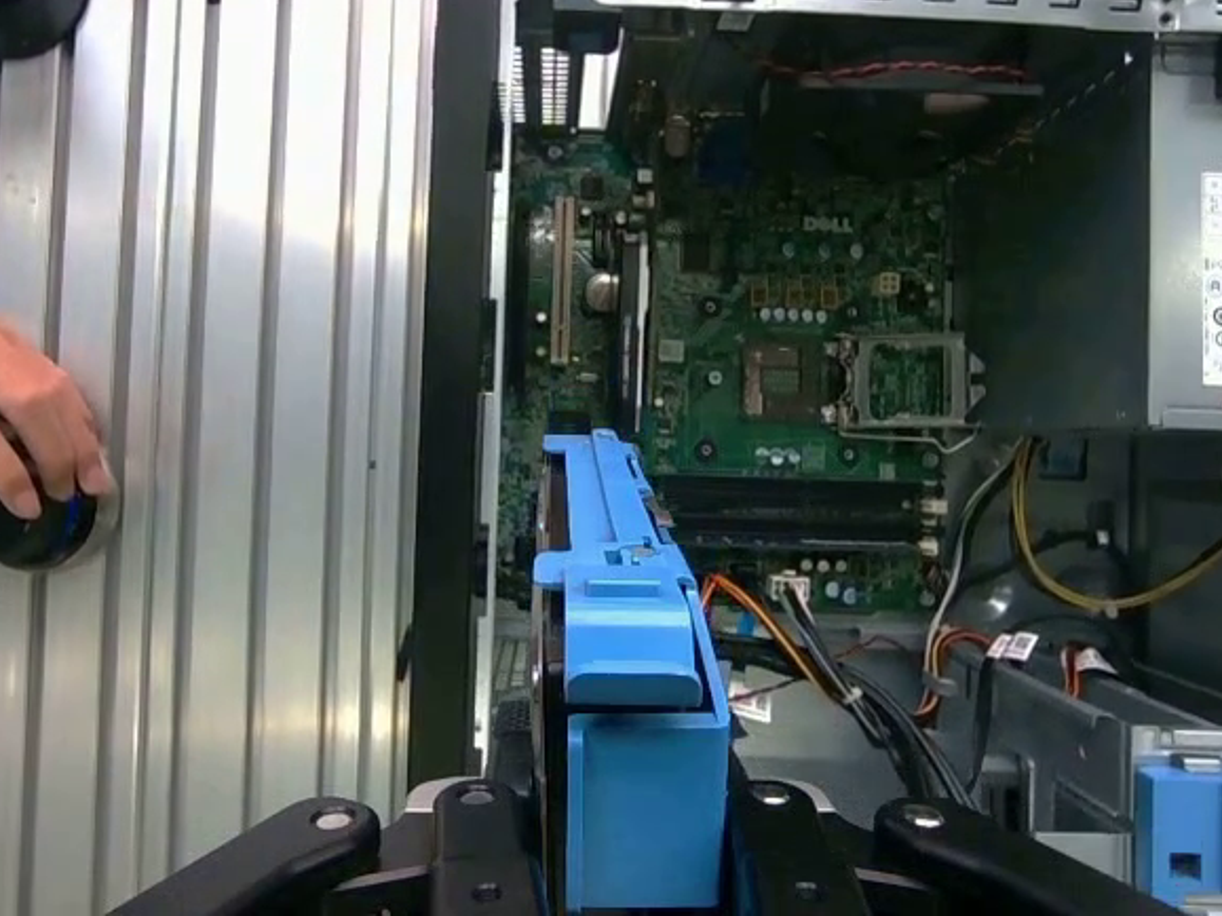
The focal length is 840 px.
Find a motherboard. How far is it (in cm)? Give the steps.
Position in the image: (743, 323)
Edge pixels: (723, 570), (743, 178)
Size in pixels = sqrt((743 - 723)^2 + (570 - 178)^2) = 393 px
Physical size ≈ 20.4 cm
Distance from the camera = focal length * physical size / size in pixels = 840 * 20.4 / 393 = 43.6 cm
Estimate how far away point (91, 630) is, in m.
0.449
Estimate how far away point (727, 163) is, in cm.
43.2
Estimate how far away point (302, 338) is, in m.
0.456
